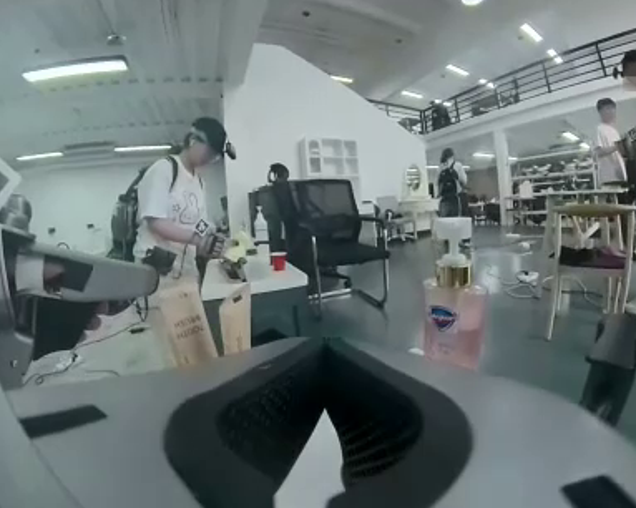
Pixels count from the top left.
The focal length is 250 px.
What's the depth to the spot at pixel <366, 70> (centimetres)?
Roughly 673.2 cm.
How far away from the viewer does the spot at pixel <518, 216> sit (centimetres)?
452.3 cm or so.
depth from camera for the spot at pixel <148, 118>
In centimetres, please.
About 357.2 cm from the camera.
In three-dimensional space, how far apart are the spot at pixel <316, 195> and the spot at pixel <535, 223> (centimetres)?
Looks like 528.9 cm.
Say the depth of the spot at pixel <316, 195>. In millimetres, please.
It's about 1906 mm away.
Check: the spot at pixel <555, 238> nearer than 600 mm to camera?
nope
